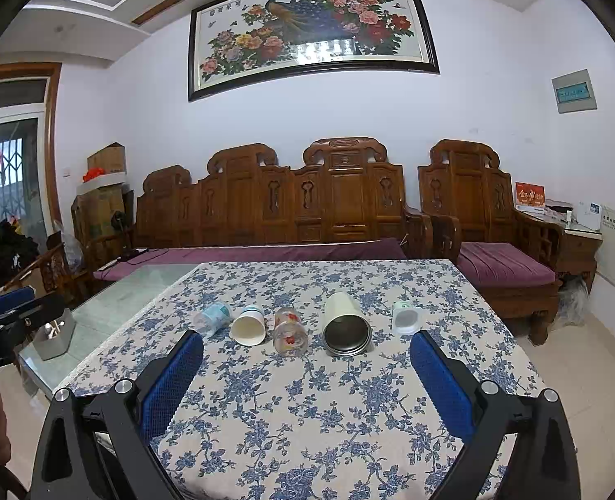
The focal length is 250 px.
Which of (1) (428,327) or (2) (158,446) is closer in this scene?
(2) (158,446)

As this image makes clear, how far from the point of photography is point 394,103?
4.475 ft

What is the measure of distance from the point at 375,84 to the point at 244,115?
0.911 meters

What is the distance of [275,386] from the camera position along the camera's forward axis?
381 millimetres

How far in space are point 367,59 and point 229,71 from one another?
3.219ft

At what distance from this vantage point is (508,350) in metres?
0.363

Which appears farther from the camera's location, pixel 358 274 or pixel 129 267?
pixel 129 267

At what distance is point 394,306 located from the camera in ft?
1.679

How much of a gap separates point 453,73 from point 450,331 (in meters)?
1.707

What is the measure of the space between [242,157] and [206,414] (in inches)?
63.26

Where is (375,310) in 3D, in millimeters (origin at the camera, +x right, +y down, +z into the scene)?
(166, 145, 589)

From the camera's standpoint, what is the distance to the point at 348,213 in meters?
1.523

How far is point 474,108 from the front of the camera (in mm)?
1234

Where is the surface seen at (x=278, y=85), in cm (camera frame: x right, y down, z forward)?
(-19.8, -112.4, 146.4)

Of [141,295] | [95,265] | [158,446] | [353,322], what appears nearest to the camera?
[158,446]

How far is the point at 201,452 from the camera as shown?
0.245 meters

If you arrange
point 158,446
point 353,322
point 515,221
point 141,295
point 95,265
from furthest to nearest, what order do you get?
point 95,265 → point 515,221 → point 141,295 → point 353,322 → point 158,446

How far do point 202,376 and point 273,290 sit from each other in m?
0.368

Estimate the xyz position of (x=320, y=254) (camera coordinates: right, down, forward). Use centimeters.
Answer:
(6.9, 2.5, 134.5)

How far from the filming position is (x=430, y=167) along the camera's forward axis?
1.402 m

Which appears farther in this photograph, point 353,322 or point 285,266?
point 285,266

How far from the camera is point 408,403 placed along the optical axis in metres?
0.315

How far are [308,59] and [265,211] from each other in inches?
43.76
